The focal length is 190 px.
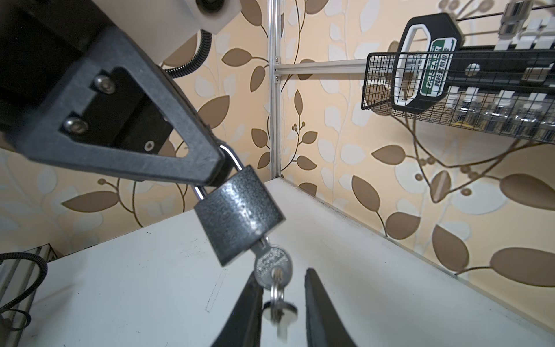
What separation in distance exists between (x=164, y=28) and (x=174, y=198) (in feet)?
2.170

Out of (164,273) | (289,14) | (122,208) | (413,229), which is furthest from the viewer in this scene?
(289,14)

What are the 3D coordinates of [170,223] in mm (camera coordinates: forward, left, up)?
(590, 345, -155)

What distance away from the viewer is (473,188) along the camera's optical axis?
40.1cm

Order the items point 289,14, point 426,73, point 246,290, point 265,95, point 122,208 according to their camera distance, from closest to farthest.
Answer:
point 246,290, point 426,73, point 122,208, point 289,14, point 265,95

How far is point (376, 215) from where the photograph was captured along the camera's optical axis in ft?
1.915

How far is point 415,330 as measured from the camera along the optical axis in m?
0.339

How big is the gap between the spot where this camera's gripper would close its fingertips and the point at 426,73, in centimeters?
35.5

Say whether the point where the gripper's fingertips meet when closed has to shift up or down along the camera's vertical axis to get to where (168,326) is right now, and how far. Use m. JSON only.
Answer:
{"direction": "down", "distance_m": 0.209}

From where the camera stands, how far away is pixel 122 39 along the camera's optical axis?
0.089 meters

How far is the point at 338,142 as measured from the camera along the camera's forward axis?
0.631 metres

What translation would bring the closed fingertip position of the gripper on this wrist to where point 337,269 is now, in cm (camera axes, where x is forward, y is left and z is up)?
(35.4, -12.4, -16.8)

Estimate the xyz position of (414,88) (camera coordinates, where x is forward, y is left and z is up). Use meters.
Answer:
(0.320, -0.213, 0.124)

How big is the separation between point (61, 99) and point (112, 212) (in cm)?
65.8

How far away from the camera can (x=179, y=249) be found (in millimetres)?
498

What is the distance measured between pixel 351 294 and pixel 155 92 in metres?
0.455

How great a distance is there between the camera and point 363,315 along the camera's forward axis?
1.187 ft

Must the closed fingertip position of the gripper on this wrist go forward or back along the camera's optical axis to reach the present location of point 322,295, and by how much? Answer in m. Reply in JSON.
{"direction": "back", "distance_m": 0.024}

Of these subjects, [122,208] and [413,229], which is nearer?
[413,229]

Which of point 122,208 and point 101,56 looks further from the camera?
point 122,208

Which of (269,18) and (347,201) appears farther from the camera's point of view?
(269,18)

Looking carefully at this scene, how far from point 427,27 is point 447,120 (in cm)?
13.1

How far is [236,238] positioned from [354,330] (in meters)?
0.380

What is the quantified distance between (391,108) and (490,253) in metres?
0.356

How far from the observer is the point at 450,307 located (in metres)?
0.375

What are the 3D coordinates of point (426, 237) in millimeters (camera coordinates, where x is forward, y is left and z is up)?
(491, -357, -163)

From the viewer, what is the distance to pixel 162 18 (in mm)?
116
